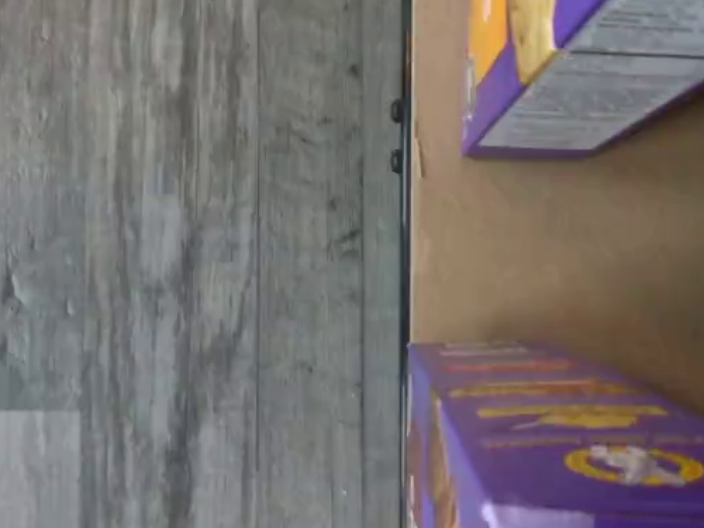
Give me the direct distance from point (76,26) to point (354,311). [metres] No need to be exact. Close to 0.18 metres.
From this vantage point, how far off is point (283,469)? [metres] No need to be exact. It's about 0.38 metres away.
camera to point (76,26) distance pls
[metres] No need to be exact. Close to 0.39 metres.
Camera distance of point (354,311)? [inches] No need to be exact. Depth: 15 inches.
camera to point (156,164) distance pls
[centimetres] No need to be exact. It's about 38 centimetres away.
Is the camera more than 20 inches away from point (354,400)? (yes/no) No.
